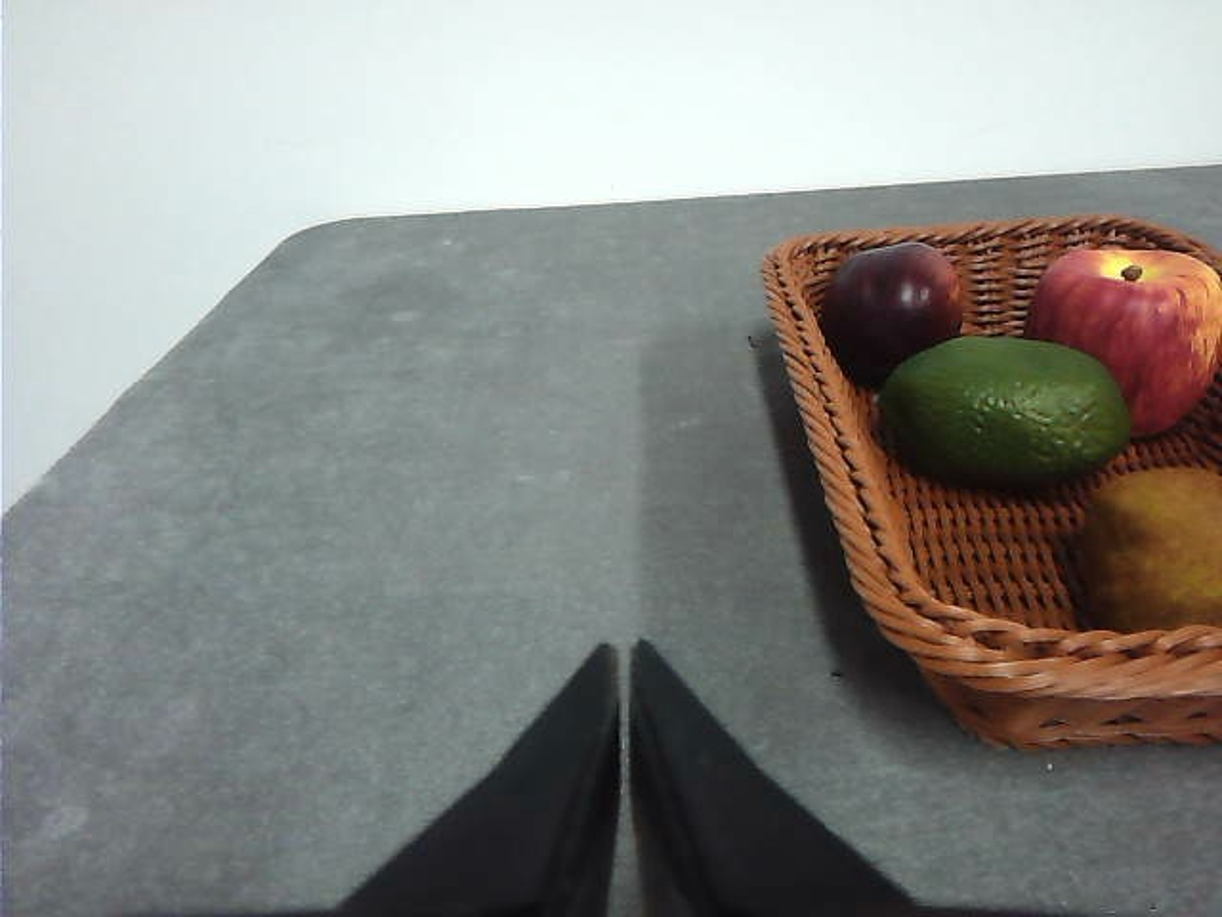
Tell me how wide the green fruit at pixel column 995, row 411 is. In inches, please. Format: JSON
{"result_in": 2.2}

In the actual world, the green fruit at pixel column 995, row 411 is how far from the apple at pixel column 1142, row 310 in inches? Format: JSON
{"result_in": 2.9}

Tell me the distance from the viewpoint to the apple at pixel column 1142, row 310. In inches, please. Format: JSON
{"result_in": 12.5}

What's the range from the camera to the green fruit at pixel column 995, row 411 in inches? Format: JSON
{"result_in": 11.9}

